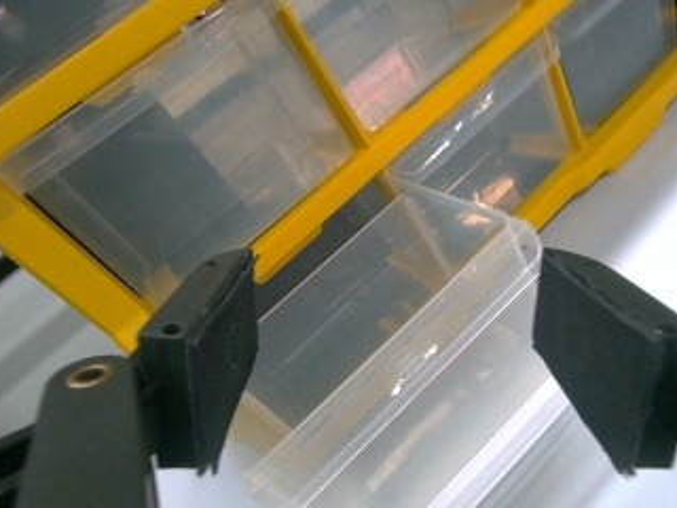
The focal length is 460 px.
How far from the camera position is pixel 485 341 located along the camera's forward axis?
24.9cm

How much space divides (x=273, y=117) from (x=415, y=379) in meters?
0.125

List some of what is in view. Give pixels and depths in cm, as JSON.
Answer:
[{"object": "drawer", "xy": [398, 358], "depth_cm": 13.6}]

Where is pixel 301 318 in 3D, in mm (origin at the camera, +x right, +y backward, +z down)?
(-17, -212, 30)

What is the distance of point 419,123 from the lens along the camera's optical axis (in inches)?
8.69

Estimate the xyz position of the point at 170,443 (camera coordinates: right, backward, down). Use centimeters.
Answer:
(-2.7, -7.3, 3.0)

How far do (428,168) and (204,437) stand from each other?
0.177 metres

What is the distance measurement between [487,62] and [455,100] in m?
0.027

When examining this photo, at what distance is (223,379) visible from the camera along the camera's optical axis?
84mm

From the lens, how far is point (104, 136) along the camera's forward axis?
0.159 m

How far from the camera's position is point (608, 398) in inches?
3.18

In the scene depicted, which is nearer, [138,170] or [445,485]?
[138,170]

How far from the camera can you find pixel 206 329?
0.246ft

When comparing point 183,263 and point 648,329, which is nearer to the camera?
point 648,329

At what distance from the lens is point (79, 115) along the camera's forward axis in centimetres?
15.7

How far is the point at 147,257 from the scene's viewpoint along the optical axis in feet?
0.620

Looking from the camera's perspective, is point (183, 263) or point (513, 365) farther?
point (513, 365)

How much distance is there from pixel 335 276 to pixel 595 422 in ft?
0.450
